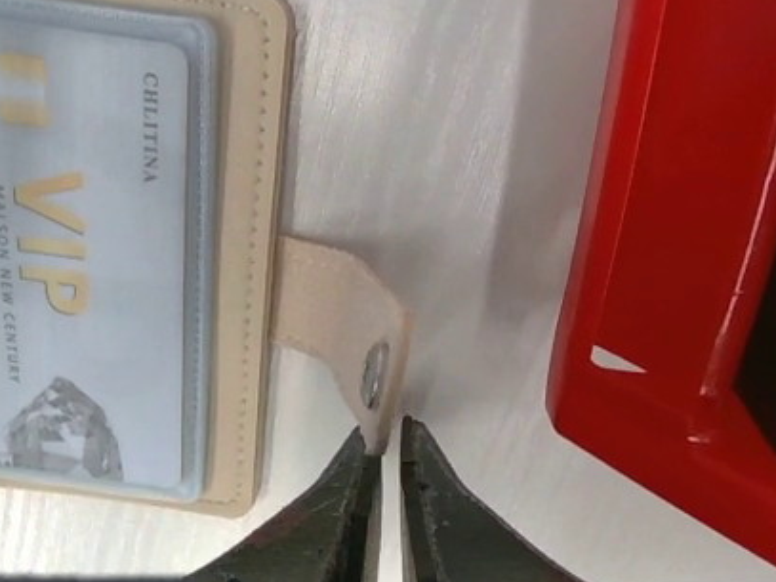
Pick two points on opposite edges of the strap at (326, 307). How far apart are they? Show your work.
Physical size ≈ 3.6 cm
Endpoints: (279, 251), (399, 394)
Apparent size = √((399 − 279)² + (394 − 251)²) = 187 px
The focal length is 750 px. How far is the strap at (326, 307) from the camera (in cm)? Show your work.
Depth = focal length × physical size ÷ apparent size = 750 × 3.6 ÷ 187 = 14.4 cm
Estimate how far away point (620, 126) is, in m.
0.102
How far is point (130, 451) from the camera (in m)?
0.153
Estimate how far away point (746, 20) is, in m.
0.088
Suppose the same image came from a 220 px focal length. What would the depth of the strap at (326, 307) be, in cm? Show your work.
Depth = focal length × physical size ÷ apparent size = 220 × 3.6 ÷ 187 = 4.2 cm
